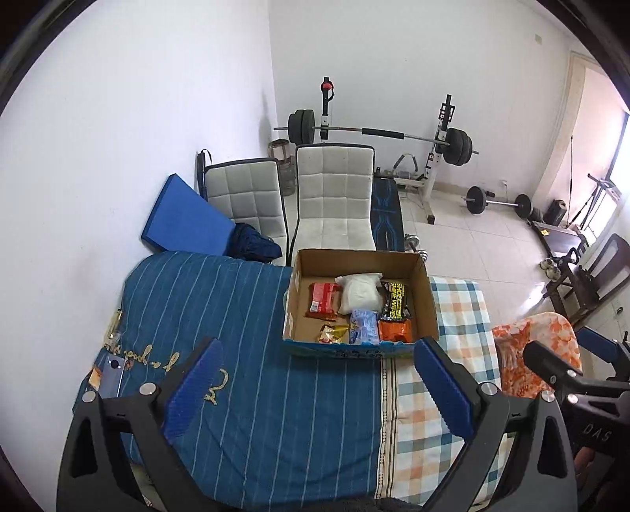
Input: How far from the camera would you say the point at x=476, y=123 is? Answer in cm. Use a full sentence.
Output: The point at x=476, y=123 has a depth from the camera of 158 centimetres.
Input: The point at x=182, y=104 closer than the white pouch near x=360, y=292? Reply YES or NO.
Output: NO
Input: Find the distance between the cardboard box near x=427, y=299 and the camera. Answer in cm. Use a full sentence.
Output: Relative to the camera, the cardboard box near x=427, y=299 sits at a depth of 54 centimetres.
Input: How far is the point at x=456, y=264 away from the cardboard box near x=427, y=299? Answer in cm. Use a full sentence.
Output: Measured in 3D, the distance from the point at x=456, y=264 to the cardboard box near x=427, y=299 is 134 centimetres.
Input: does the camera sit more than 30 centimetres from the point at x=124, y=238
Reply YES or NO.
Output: YES
